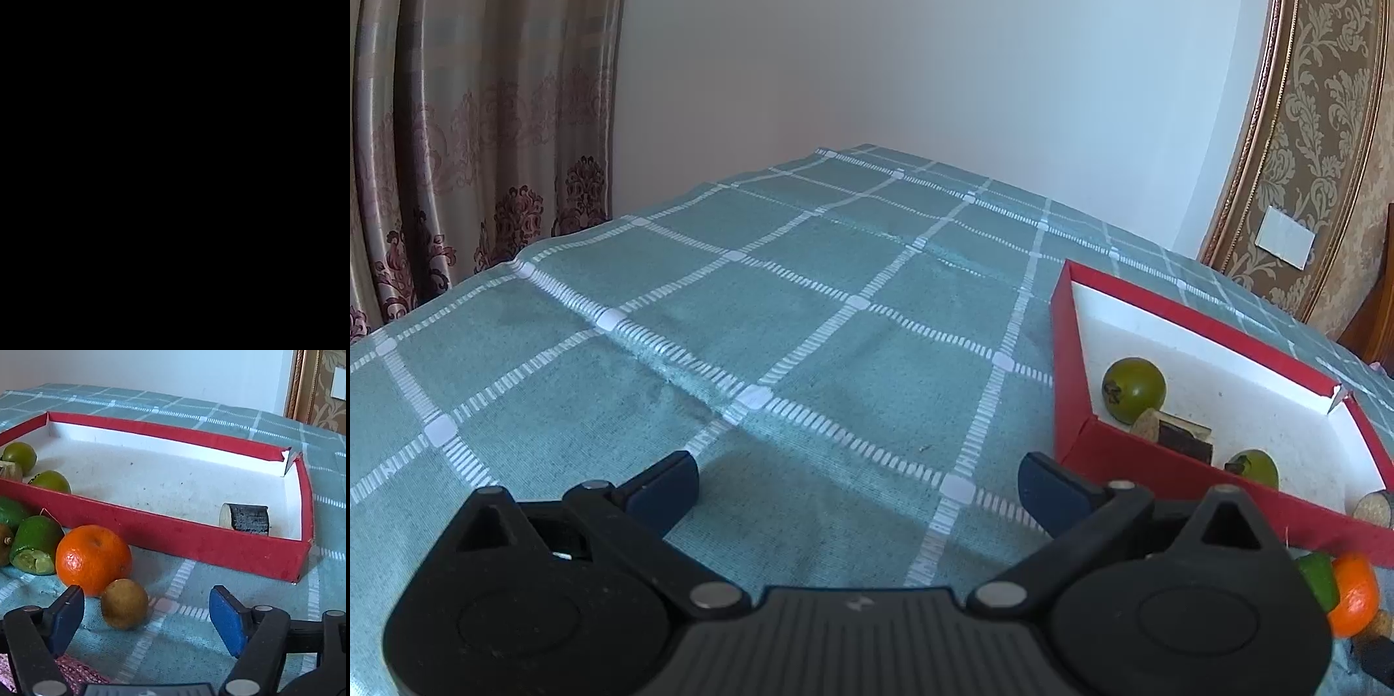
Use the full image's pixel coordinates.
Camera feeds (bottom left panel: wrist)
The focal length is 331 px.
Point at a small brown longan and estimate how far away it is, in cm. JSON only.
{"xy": [125, 603], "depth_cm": 16.3}
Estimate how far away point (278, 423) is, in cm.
58.8
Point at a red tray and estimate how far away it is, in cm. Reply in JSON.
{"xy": [150, 523], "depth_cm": 21.7}
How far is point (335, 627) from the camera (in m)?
0.075
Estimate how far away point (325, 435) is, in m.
0.567
